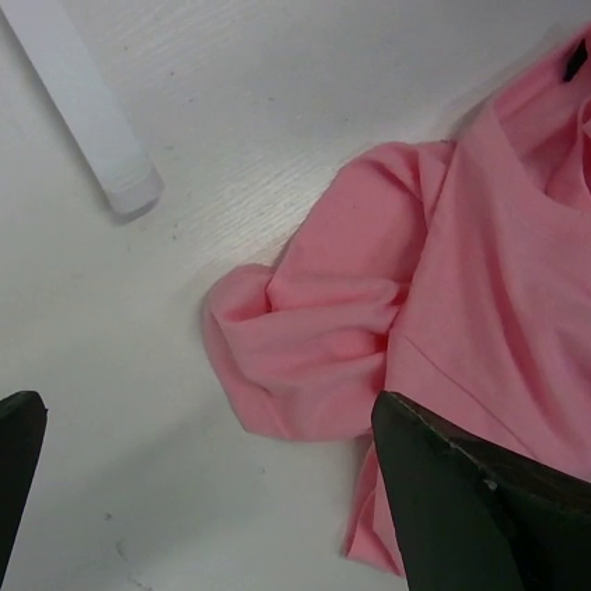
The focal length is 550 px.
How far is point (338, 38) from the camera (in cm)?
31.2
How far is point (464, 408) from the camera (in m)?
0.284
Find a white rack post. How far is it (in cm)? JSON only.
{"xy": [76, 98], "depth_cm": 28.6}
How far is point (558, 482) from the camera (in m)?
0.082
